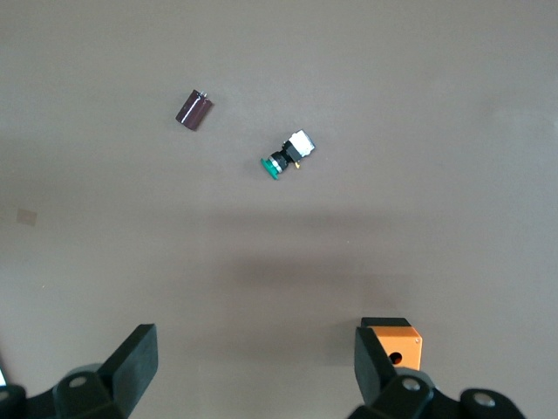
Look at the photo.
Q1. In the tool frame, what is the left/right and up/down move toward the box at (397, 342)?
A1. 18.7 cm to the right and 17.5 cm down

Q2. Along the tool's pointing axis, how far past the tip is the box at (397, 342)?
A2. 31.8 cm

